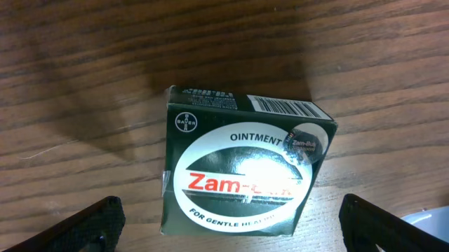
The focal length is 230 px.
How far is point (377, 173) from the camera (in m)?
0.127
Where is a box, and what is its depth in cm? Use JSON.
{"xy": [248, 141], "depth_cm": 8.1}
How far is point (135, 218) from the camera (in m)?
0.132
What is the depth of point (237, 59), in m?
0.094
